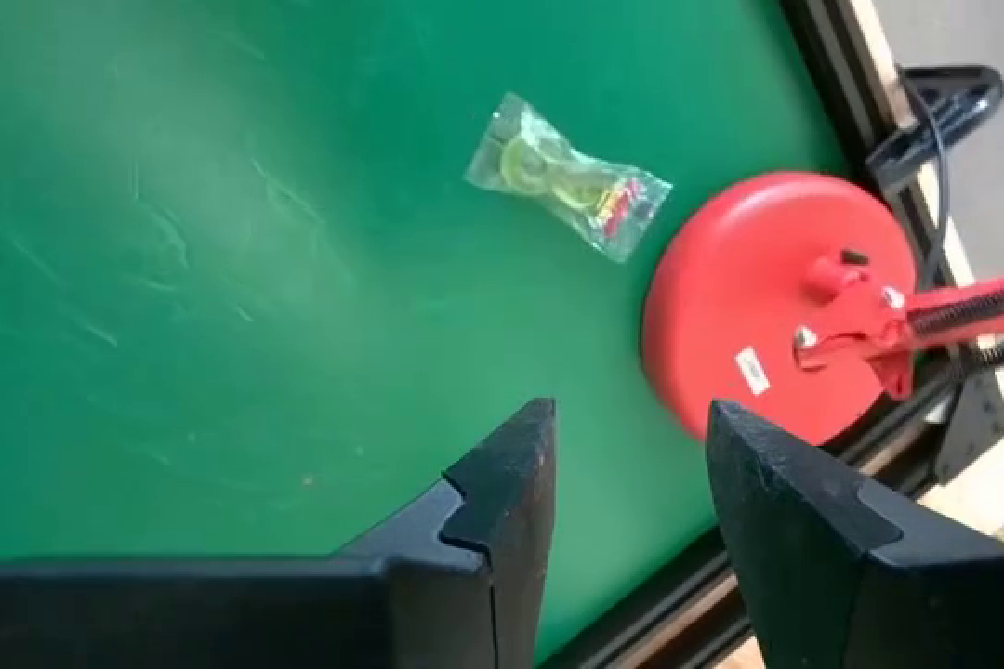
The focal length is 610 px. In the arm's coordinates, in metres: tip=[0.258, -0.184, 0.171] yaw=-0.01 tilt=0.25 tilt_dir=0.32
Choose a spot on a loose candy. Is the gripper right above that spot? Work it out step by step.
Loose candy: at (566, 177)
Going straight down, the gripper lands at: (521, 268)
Gap right in the picture ≈ 0.019 m
Gap up in the picture ≈ 0.039 m
Picture right, in the arm's axes = (cos(yaw), sin(yaw)) = (cos(-0.01), sin(-0.01)) = (1.000, -0.010)
Picture up, in the arm's axes = (-sin(yaw), cos(yaw)) = (0.010, 1.000)
Move = gap right * picture right + gap up * picture up = 0.019 * (1.000, -0.010) + 0.039 * (0.010, 1.000) = (0.019, 0.039) m
Goal = tip + move = (0.258, -0.184) + (0.019, 0.039) = (0.277, -0.145) m
Length of the move = sqrt(0.019^2 + 0.039^2) = 0.043 m
Lined up (within 0.02 m)? 0.043 >= 0.02, so no
